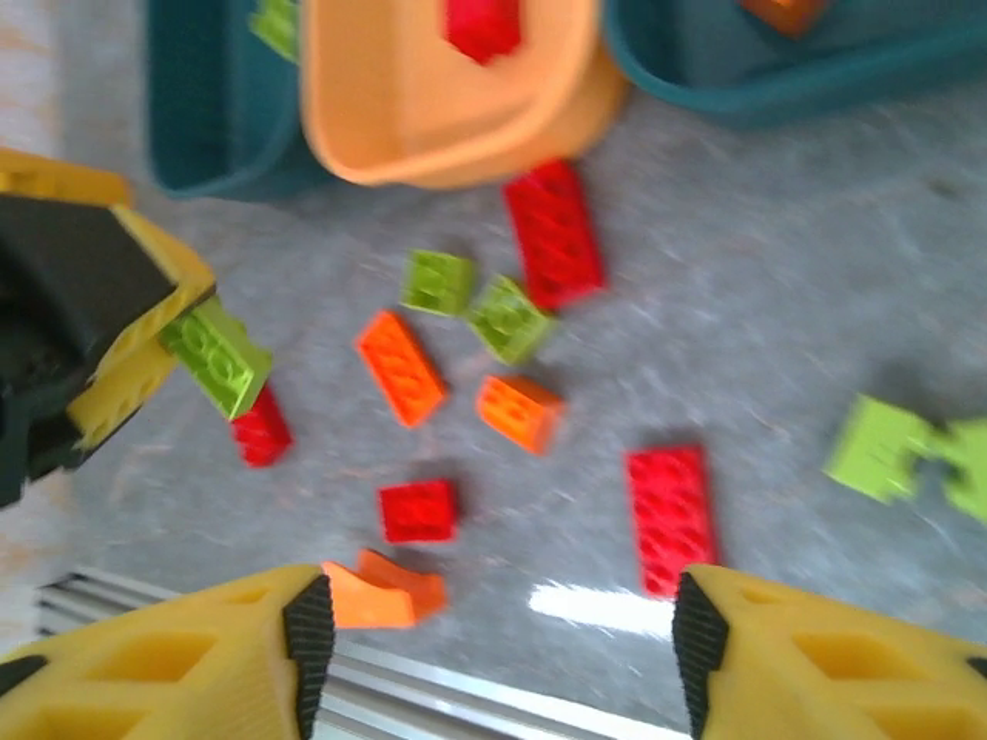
**Which edge of the photo, left or right, is the red lego at column 671, row 512 farther from? Format: JSON**
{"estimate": "left"}

**From which side of the photo should a sideways-moving cover start so that the orange wedge stays visible longer than the red lego at column 671, row 512, left or right? Format: JSON**
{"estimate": "right"}

**Is the gripper's horizontal pixel coordinate smaller or larger than the orange wedge's, when x is measured from the left edge of the camera image? Format: JSON**
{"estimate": "larger"}

